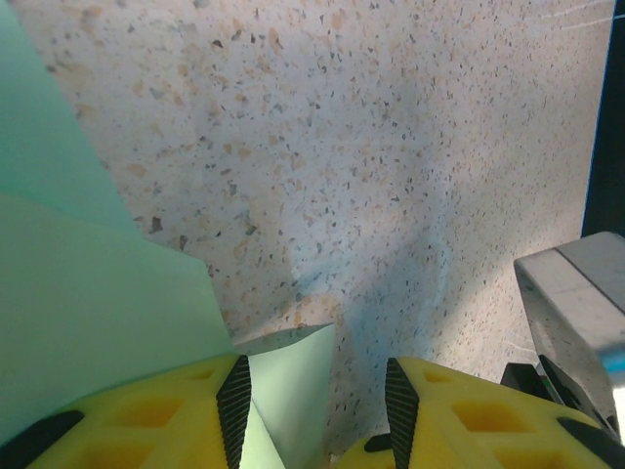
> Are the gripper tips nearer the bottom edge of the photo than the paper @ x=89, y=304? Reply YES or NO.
YES.
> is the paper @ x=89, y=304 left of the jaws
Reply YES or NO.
YES.
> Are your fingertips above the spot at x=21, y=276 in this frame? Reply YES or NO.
NO.
